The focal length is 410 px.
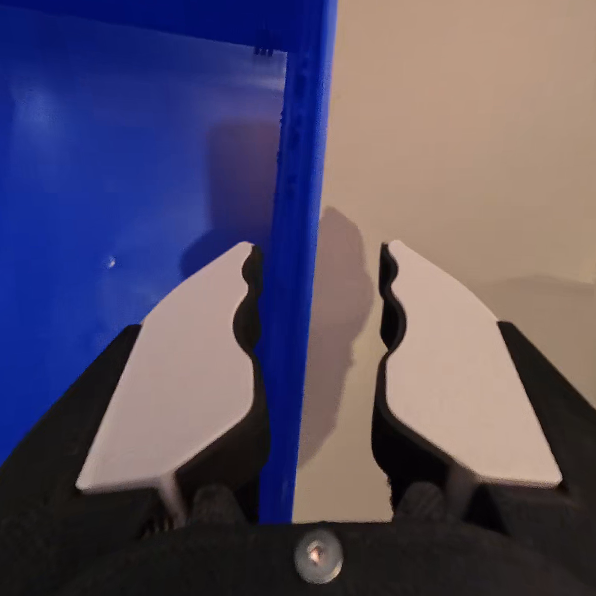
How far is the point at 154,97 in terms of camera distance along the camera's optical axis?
227 mm

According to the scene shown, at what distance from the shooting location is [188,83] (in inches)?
8.94

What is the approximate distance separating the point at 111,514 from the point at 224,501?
16 mm

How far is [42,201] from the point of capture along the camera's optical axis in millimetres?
231

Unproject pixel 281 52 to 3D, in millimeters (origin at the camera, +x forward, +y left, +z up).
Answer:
(227, 8, 143)

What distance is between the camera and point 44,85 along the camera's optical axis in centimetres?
22.3

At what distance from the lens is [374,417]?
3.08 inches

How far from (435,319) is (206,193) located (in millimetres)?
177

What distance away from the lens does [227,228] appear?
0.24m

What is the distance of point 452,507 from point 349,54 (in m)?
0.25

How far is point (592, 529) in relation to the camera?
56mm

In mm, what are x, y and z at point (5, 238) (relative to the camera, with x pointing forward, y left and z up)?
(233, 157, 35)

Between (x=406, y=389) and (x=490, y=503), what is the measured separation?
23 mm

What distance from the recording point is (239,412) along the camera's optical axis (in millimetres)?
75

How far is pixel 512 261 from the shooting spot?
0.26 meters

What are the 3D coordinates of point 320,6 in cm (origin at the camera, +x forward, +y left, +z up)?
(14.2, -0.9, 10.7)
